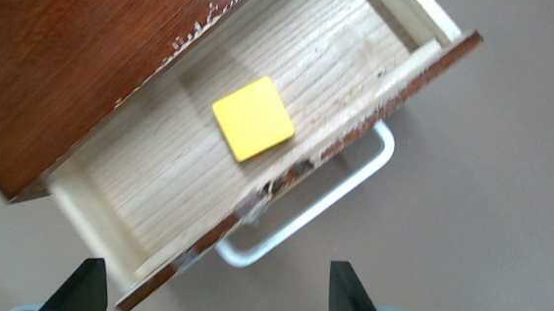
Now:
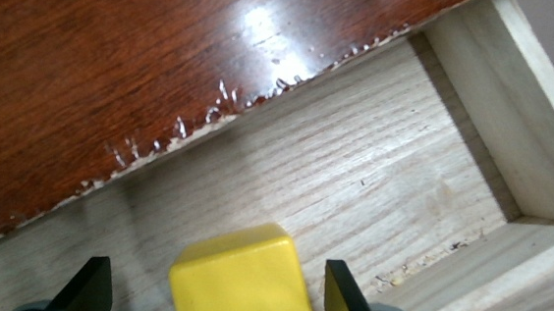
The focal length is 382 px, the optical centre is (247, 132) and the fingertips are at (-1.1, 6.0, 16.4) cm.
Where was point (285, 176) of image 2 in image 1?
[270, 56]
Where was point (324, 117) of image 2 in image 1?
[286, 17]
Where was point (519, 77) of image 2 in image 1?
out of view
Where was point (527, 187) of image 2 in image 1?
[412, 27]
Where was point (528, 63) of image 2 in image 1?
out of view
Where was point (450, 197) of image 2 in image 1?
[371, 47]
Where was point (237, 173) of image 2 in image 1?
[242, 61]
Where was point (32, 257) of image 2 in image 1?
[146, 130]
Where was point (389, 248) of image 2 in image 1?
[339, 84]
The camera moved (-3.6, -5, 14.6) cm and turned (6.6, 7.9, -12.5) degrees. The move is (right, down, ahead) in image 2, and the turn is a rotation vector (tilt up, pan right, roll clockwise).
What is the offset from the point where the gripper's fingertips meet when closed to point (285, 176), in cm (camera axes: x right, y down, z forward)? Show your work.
Same point in image 1: (270, 56)
Lens distortion: small
Without the rotation = (270, 56) rotated by (-6.6, -7.9, 12.5) degrees = (229, 102)
Disparity in y = 102 - 176 = -74 px
Pixels from centre = 102 - 132 = -30 px
Depth = (focal length × move down - pixels from centre × move ahead) / disparity = (382 × (-5) - (-30) × 14.6) / (-74) = (-1910 - (-438)) / (-74) = -1472 / (-74) = 19.9 cm
Right of the camera = (x - centre x) × depth / focal length = (285 - 247) × 19.9 / 382 = 2.0 cm
Down from the camera = (y - centre y) × depth / focal length = (176 - 132) × 19.9 / 382 = 2.3 cm
From the fingertips = (right, down, depth) - fingertips = (2.0, 2.3, 19.9) - (-1.1, 6.0, 16.4) = (3.1, -3.7, 3.5) cm
Between the fingers? no
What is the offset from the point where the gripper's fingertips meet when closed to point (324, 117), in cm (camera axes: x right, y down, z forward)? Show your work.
Same point in image 1: (286, 17)
Lens distortion: small
Without the rotation = (286, 17) rotated by (-6.6, -7.9, 12.5) degrees = (252, 69)
Disparity in x = 252 - 324 = -72 px
Pixels from centre = 252 - 247 = 5 px
Depth = (focal length × move right - pixels from centre × move ahead) / disparity = (382 × (-3.6) - 5 × 14.6) / (-72) = (-1375.2 - 73) / (-72) = -1448.2 / (-72) = 20.1 cm
Right of the camera = (x - centre x) × depth / focal length = (324 - 247) × 20.1 / 382 = 4.1 cm
Down from the camera = (y - centre y) × depth / focal length = (117 - 132) × 20.1 / 382 = -0.8 cm
From the fingertips = (right, down, depth) - fingertips = (4.1, -0.8, 20.1) - (-1.1, 6.0, 16.4) = (5.2, -6.8, 3.7) cm
Between the fingers? no
